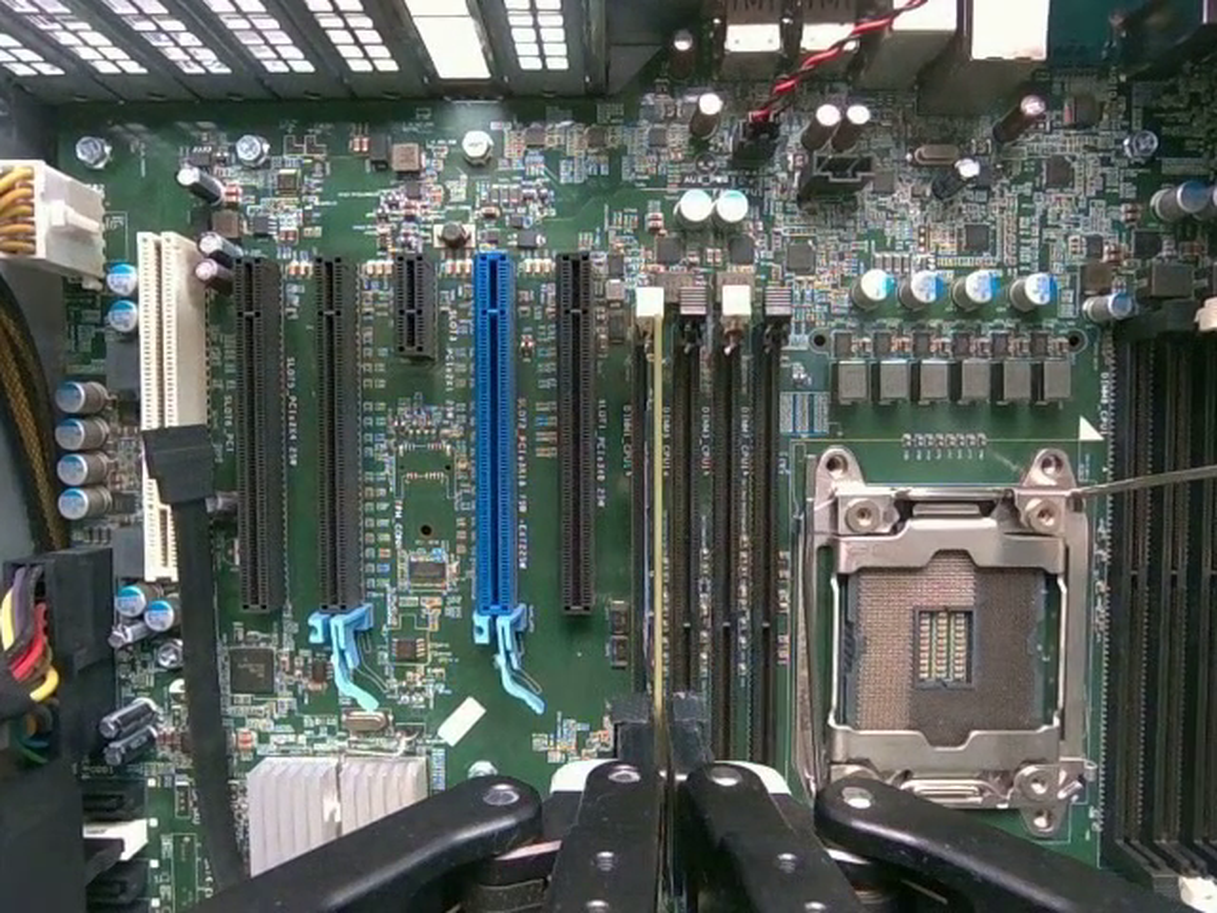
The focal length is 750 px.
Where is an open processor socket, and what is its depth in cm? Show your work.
Pixel: (944, 645)
Endpoints: (801, 640), (1087, 643)
Apparent size = sqrt((1087 - 801)**2 + (643 - 640)**2) = 286 px
Real size ~ 7.5 cm
Distance from the camera = focal length * real size / apparent size = 750 * 7.5 / 286 = 19.7 cm
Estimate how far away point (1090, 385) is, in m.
0.193
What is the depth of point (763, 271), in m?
0.193
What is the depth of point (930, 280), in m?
0.185
